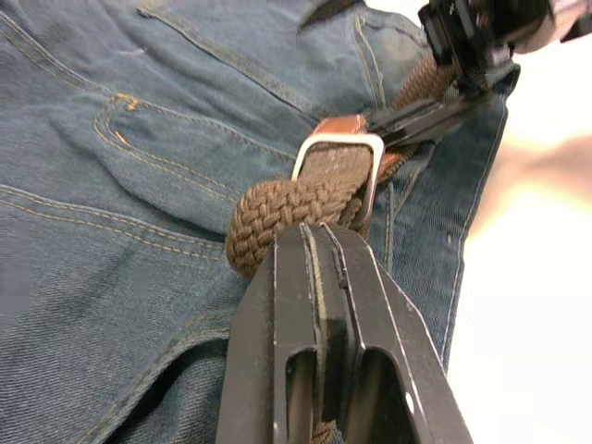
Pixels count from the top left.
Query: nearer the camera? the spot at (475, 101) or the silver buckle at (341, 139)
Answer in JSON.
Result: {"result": "silver buckle at (341, 139)"}
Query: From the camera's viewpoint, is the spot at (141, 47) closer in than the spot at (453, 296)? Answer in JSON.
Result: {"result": false}
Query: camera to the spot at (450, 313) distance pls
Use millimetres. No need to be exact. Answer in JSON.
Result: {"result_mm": 174}
